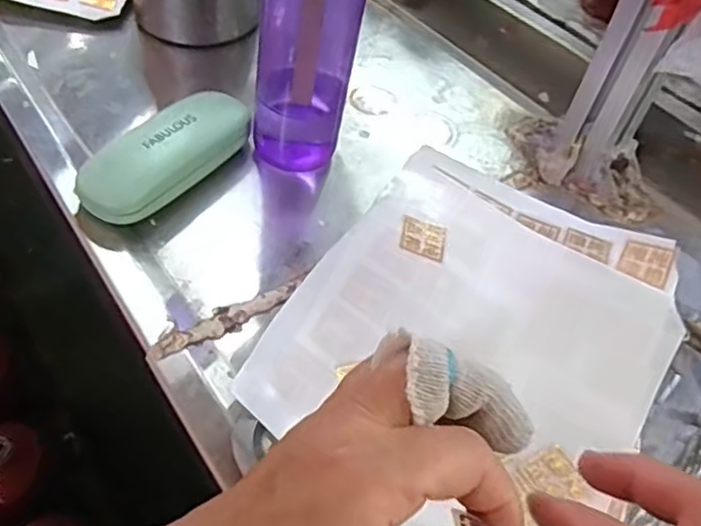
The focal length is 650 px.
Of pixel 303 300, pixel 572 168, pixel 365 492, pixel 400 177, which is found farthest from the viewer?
pixel 572 168

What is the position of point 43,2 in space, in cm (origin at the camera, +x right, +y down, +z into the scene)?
(-32.0, -27.2, 63.1)

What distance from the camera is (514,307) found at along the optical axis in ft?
1.54

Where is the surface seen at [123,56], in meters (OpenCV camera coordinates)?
(-0.226, -0.204, 0.610)

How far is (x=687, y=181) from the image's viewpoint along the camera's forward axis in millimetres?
604

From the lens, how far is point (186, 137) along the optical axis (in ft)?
1.59

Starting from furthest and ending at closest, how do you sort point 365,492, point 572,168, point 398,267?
point 572,168 > point 398,267 > point 365,492

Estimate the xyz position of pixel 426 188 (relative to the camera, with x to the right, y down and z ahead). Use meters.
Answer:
(0.054, -0.057, 0.504)

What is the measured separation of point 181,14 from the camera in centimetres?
60.7

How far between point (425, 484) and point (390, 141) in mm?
424

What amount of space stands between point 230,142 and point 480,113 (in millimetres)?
247

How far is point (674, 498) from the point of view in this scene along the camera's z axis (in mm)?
231

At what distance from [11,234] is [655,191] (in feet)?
3.68

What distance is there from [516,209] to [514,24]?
25.1 cm

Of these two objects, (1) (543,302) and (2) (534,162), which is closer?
(1) (543,302)

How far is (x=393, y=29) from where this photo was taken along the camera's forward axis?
0.70m

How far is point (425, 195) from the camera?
0.50 m

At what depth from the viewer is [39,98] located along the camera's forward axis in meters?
0.54

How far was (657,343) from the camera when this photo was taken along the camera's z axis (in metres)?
0.46

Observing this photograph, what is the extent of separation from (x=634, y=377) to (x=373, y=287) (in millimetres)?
175

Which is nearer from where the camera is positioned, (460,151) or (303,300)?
(303,300)

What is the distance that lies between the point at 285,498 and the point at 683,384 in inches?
13.45
